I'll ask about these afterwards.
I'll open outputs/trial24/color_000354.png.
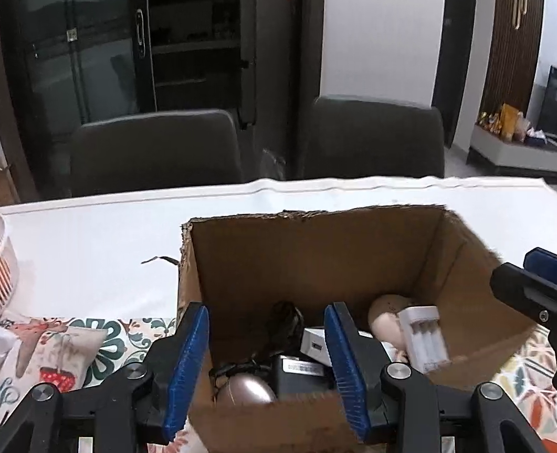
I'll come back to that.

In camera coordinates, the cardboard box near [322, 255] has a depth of 27.7 cm.
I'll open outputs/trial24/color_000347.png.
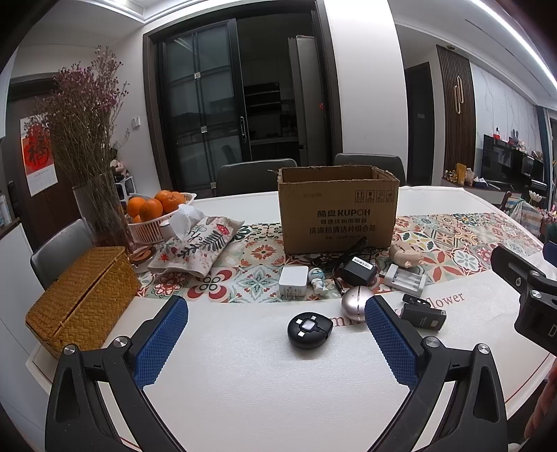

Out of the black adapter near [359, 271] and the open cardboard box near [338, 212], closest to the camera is the black adapter.
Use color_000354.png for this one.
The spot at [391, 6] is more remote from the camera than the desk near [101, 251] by 66.4 cm.
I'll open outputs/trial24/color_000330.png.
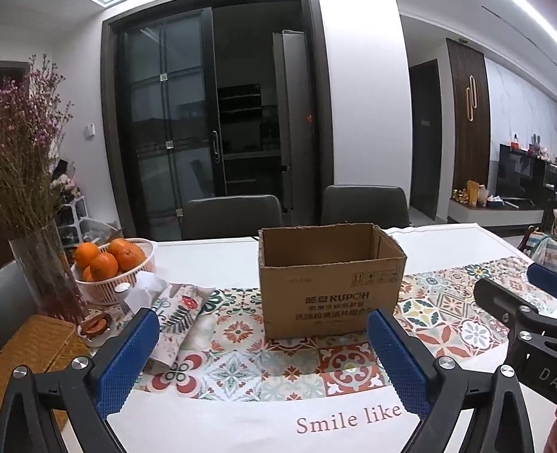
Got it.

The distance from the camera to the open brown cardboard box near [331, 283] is 35.9 cm.
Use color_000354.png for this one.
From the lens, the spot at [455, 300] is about 26.0 cm away.
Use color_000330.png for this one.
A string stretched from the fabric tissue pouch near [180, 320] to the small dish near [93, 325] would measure 20.5 cm.
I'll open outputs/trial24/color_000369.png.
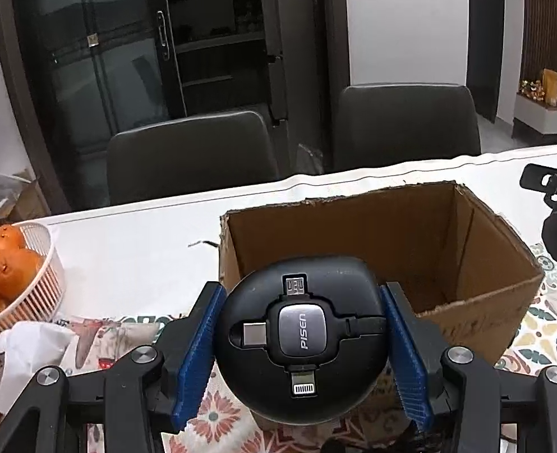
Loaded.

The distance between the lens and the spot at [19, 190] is 131.2 cm.
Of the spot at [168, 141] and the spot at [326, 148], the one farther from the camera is the spot at [326, 148].
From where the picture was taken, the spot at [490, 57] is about 239.7 cm away.
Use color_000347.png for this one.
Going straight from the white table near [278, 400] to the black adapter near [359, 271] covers 22.7 cm.
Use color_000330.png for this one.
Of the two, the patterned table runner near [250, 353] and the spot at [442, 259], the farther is the spot at [442, 259].
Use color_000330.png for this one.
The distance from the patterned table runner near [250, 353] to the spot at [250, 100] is 347.8 cm.
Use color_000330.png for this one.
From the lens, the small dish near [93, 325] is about 38.0 cm away.
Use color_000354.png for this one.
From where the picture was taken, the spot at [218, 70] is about 286.9 cm away.
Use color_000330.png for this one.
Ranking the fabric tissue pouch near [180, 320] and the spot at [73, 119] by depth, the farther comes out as the spot at [73, 119].
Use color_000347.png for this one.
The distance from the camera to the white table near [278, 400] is 18.9 cm.
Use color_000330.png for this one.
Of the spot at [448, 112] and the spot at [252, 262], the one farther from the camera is the spot at [448, 112].
